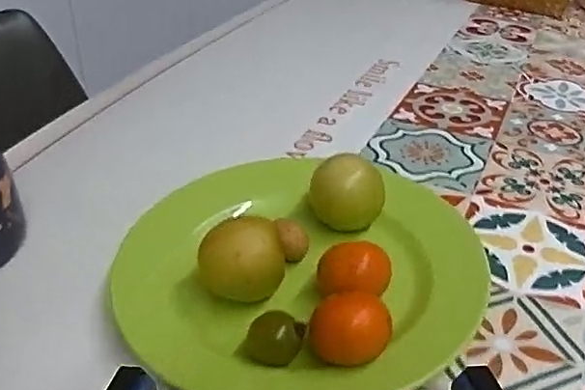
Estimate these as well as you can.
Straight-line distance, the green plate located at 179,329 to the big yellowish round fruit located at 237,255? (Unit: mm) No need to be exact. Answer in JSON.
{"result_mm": 52}
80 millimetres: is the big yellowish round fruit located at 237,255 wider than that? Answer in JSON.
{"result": false}
